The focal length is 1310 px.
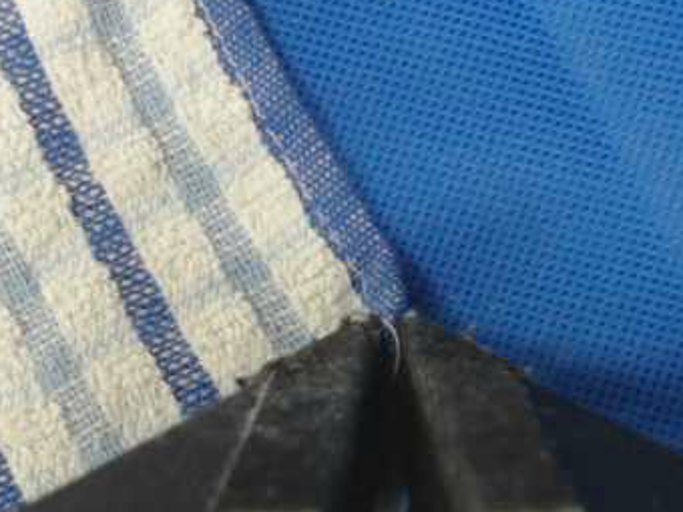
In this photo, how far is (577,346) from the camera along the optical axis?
0.467 ft

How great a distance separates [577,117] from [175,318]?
5.5 centimetres

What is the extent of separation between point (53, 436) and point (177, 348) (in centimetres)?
1.9

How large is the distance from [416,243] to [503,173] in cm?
1.3

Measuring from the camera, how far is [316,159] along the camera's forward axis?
0.480 feet

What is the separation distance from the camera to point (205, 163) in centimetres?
15.8

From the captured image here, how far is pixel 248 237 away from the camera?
16.3 centimetres

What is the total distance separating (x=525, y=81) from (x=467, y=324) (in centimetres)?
2.8

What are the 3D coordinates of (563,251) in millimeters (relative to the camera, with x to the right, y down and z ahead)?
(25, 0, 144)

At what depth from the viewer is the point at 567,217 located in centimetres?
14.5

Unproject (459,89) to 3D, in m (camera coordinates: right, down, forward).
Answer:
(0.013, -0.019, 0.148)

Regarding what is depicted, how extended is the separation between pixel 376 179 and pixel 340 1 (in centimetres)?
2.1

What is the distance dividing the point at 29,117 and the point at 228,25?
0.025 metres

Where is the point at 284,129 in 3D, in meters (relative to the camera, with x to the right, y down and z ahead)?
(-0.006, -0.014, 0.147)

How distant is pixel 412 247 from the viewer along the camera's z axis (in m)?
0.150

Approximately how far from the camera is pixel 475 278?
144 millimetres

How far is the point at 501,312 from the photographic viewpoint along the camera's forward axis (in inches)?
5.64

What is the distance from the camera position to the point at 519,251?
0.144m
